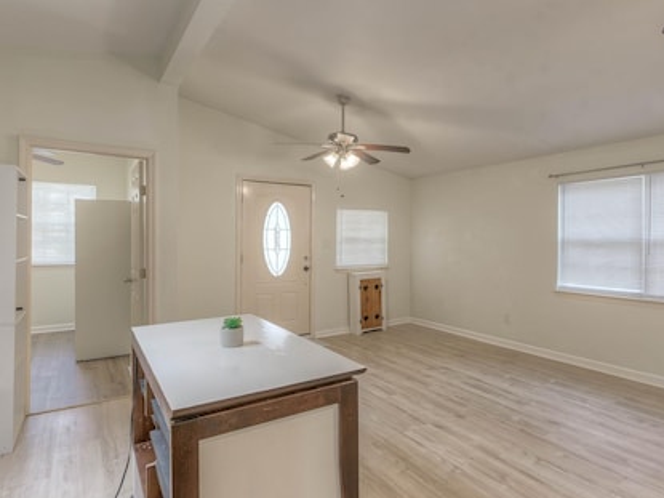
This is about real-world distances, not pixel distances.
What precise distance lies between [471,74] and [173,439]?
3.03 metres

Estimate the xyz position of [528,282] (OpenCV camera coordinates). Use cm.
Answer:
(238, 40, 474)

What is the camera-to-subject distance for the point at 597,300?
4.01 m

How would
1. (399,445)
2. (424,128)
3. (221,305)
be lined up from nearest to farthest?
(399,445) → (424,128) → (221,305)

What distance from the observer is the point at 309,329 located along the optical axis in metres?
5.92

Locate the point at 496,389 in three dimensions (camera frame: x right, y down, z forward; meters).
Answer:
(1.51, 1.28, 3.66)

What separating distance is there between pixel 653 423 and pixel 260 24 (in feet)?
13.5

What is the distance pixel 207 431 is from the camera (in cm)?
143

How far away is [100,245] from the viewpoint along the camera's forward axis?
513cm

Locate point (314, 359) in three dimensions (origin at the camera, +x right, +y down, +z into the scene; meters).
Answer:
(-0.06, 0.47, 1.84)

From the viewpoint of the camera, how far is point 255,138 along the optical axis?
5485mm

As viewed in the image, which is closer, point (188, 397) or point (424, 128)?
point (188, 397)

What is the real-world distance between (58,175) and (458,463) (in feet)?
21.8

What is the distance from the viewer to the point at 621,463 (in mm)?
2378

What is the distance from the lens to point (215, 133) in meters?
5.26

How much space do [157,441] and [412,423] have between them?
191cm

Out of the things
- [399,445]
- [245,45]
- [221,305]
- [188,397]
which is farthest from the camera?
[221,305]

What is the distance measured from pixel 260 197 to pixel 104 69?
217cm

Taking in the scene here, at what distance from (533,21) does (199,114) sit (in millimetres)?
3915

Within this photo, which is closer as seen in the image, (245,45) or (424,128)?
(245,45)

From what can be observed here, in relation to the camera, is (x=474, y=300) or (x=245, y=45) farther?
(x=474, y=300)

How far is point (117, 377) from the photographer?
455 cm

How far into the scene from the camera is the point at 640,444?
8.42 feet
